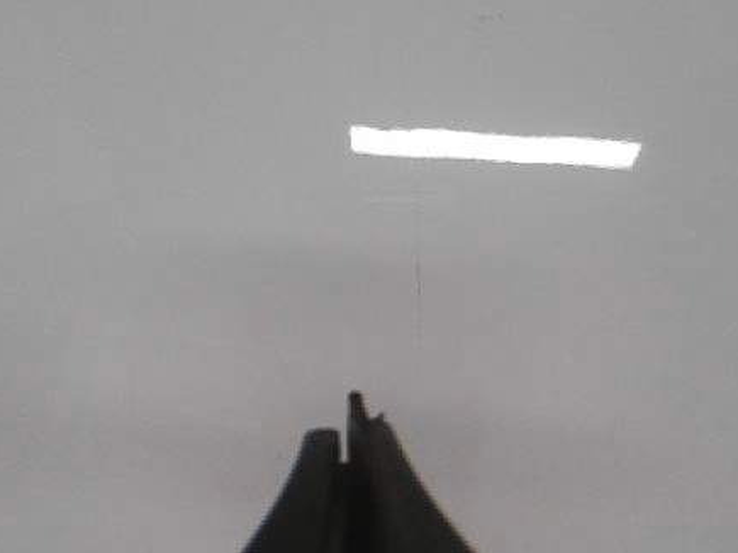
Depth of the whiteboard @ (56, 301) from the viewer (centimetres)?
~32.5 cm

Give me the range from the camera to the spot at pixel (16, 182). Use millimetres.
~321 mm

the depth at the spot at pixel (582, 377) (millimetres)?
~316 mm

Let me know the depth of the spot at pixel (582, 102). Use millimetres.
~305 mm

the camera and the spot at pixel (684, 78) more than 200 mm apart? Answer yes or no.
Yes

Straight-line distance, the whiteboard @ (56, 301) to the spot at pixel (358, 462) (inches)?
~10.0 in

